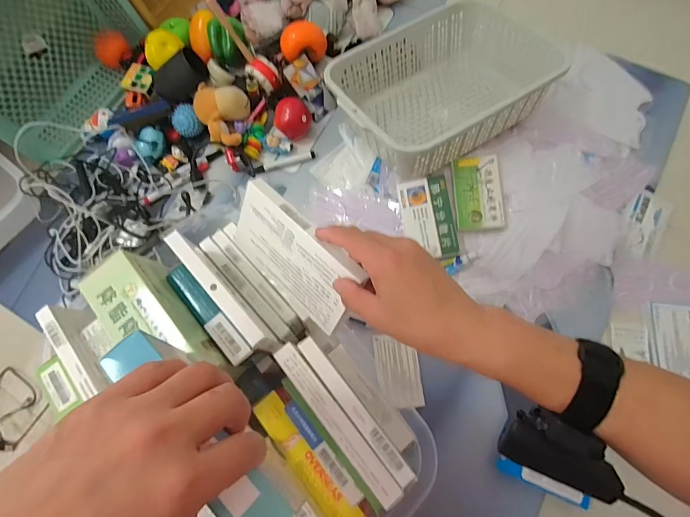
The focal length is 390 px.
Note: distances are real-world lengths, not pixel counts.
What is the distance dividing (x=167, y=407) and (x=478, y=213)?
0.54 meters

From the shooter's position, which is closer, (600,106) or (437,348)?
(437,348)

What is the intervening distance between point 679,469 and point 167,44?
2.909 ft

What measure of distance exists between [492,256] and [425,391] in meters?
0.24

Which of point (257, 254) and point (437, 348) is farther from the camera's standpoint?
point (257, 254)

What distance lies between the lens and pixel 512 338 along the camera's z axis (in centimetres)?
26.1

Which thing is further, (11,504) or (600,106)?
(600,106)

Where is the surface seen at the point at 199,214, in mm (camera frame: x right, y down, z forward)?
(-261, -80, 693)

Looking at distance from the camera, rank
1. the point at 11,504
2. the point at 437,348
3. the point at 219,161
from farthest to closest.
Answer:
the point at 219,161 > the point at 437,348 > the point at 11,504

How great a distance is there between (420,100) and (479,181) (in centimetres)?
22.5

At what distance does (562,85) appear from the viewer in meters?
0.72

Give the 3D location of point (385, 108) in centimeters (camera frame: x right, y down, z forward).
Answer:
(7.8, -28.9, 73.0)

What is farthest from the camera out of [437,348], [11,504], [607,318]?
[607,318]

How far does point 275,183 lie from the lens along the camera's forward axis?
71.4 cm

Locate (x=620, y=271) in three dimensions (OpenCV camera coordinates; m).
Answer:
(0.451, 0.020, 0.627)

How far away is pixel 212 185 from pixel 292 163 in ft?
0.51

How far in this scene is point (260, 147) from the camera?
0.73 m

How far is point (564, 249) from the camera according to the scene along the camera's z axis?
60.7 centimetres

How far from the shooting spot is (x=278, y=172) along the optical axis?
0.72 metres

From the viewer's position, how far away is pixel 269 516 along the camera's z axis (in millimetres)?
214

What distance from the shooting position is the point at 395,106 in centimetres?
73.1

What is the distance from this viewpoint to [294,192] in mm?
707

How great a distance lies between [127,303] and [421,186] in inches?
17.53
